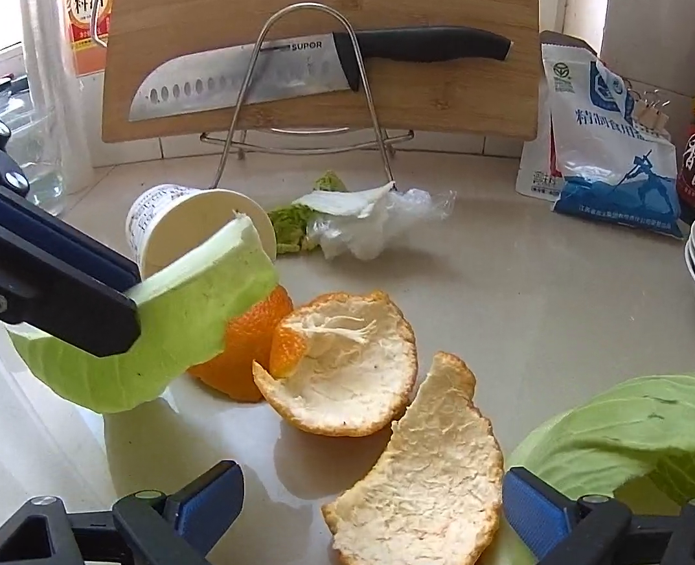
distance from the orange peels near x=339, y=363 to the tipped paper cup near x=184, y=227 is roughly 9.5 centimeters
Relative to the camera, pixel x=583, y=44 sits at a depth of 34.5 centimeters.
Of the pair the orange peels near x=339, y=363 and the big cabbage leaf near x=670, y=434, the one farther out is the orange peels.
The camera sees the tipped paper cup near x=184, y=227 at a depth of 21.4 centimeters.
